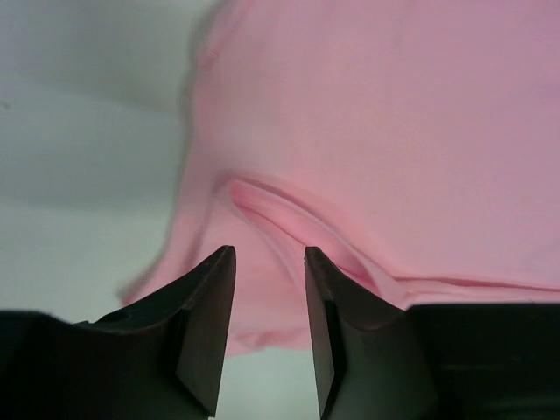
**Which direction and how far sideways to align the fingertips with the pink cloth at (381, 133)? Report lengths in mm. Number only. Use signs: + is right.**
+63

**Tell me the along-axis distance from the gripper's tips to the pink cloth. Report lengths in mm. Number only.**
69

